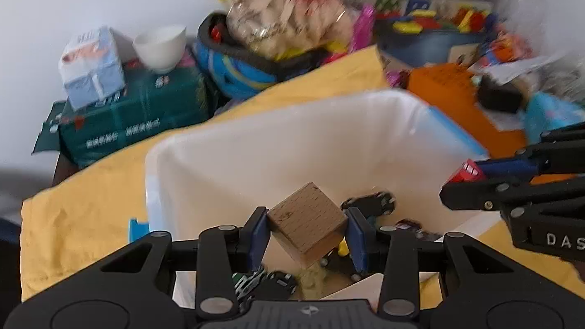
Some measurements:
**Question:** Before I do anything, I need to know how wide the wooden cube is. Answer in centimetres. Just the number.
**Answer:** 3.4

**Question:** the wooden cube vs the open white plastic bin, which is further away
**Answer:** open white plastic bin

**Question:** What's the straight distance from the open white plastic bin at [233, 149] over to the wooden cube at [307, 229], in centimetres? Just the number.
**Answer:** 15.8

